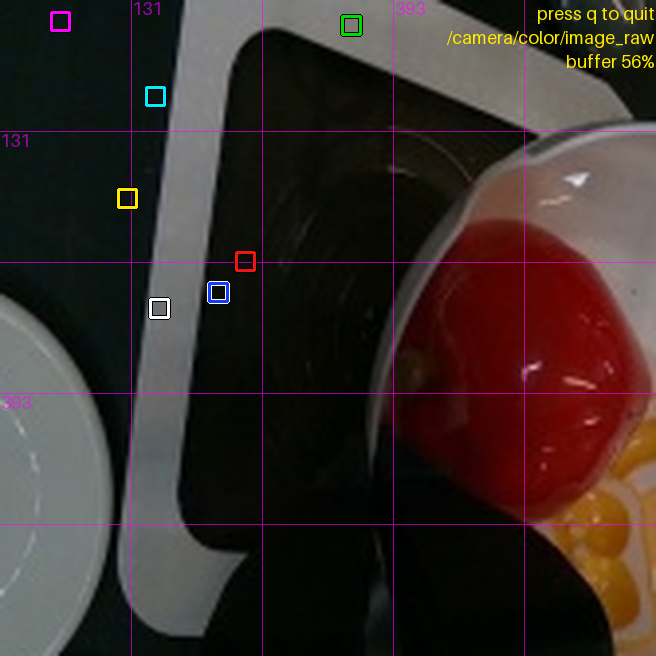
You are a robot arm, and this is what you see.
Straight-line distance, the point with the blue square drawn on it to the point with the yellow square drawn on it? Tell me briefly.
It's about 3.9 centimetres.
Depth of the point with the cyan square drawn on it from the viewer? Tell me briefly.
The camera is 19.1 centimetres from the point with the cyan square drawn on it.
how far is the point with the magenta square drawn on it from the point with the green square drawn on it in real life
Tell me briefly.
8.3 centimetres
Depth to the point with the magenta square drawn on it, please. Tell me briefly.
About 18.3 centimetres.
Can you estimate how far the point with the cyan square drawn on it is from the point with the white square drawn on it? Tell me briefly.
The distance is about 5.4 centimetres.
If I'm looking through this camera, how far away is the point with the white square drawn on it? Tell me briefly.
It's 16.9 centimetres away.
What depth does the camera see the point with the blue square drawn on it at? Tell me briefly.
It's 17.9 centimetres away.
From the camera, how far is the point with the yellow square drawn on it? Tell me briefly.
That's 19.2 centimetres.
